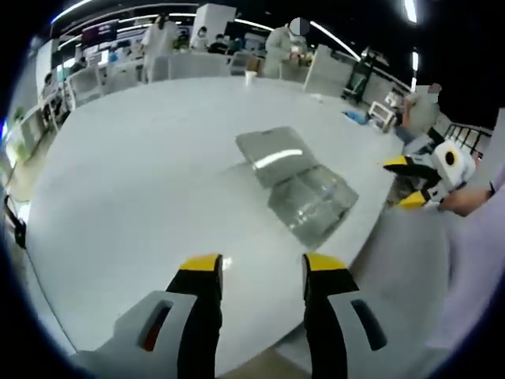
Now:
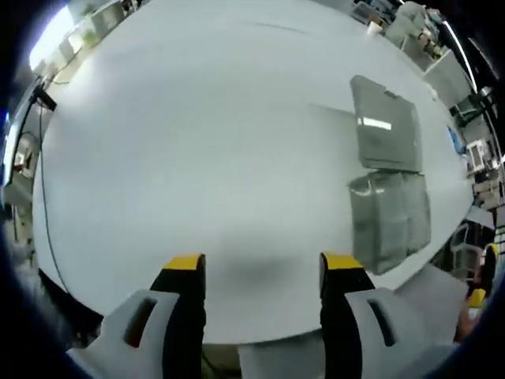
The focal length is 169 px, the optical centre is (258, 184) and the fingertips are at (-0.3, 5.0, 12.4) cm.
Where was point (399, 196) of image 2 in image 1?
[307, 189]
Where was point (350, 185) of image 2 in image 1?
[269, 204]
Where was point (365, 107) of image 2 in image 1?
[252, 155]
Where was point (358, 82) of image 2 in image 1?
[240, 140]
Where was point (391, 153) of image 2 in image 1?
[286, 170]
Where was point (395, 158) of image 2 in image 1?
[291, 170]
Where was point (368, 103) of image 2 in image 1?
[253, 150]
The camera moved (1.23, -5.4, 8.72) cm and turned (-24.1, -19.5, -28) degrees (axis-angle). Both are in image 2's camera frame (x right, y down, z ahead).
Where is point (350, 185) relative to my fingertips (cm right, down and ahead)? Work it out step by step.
In image 1: (269, 204)
Lens distortion: large, but it mostly cancels out here
Without the rotation = (269, 204) rotated by (24.1, 19.5, 28) degrees = (337, 151)
Disparity in y = 151 - 185 = -34 px
Pixels from centre = 151 - 184 = -33 px
Depth = (focal length · move down - pixels from centre · move ahead) / disparity = (169 · (-5.4) - (-33) · 8.72) / (-34) = (-912.6 - (-287.76)) / (-34) = -624.84 / (-34) = 18.4 cm
Right of the camera ≈ 11.2 cm
Down from the camera ≈ 0.1 cm
From the fingertips = (right, down, depth) - fingertips = (11.2, 0.1, 18.4) - (-0.3, 5.0, 12.4) = (11.5, -4.9, 6.0) cm
Between the fingers? no
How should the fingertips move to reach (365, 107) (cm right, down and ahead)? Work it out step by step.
In image 1: (252, 155)
Lens distortion: too large to triangulate
Estimated depth ≈ 15.5 cm
Right of the camera ≈ 12.7 cm
Down from the camera ≈ -9.1 cm
From the fingertips = (right, down, depth) - fingertips = (12.7, -9.1, 15.5) - (-0.3, 5.0, 12.4) = (13.0, -14.1, 3.1) cm
Between the fingers? no
